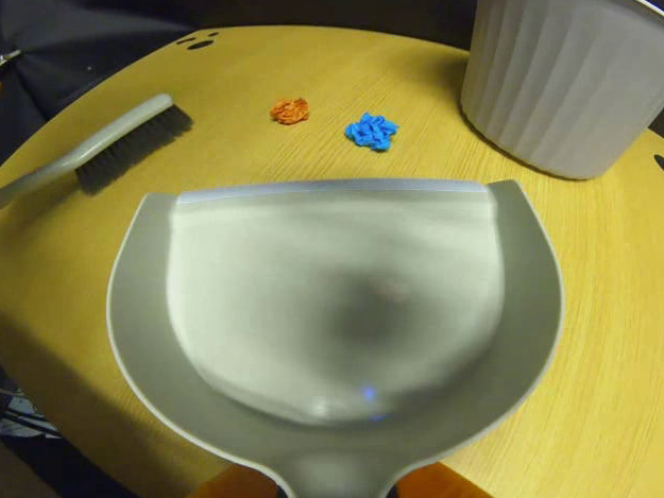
depth from camera for the surface at (104,344)
20.0 centimeters
38 centimeters — is the surface at (304,275) closer than that to the camera? (Y/N)
Y
Under 30 centimeters from the camera, the surface at (340,79)? (Y/N)
N
which is deeper the surface at (435,116) or the surface at (192,451)
the surface at (435,116)
Estimate depth: the surface at (135,226).
15.7 centimeters
How far is the surface at (299,280) from me, looking through this camera?
16.7 centimeters
